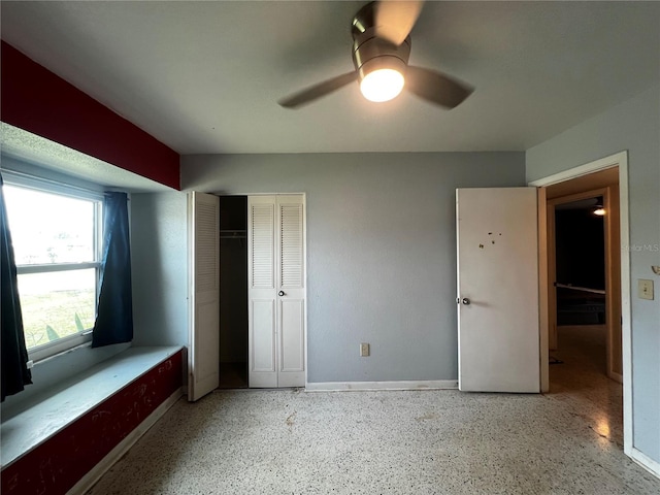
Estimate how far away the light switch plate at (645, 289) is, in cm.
164.6
